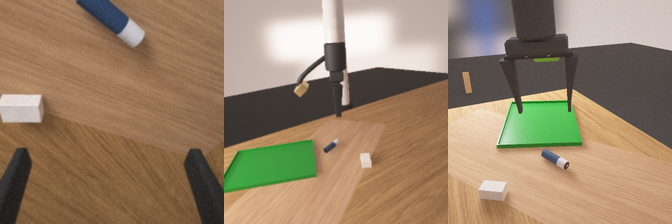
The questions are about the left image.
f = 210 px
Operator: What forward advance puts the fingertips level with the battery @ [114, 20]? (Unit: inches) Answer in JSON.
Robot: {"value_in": 4.7}
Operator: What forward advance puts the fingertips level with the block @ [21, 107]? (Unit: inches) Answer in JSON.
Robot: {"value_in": 4.2}
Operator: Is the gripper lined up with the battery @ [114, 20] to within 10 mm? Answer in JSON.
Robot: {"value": false}
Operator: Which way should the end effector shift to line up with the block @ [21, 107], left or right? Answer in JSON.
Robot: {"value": "left"}
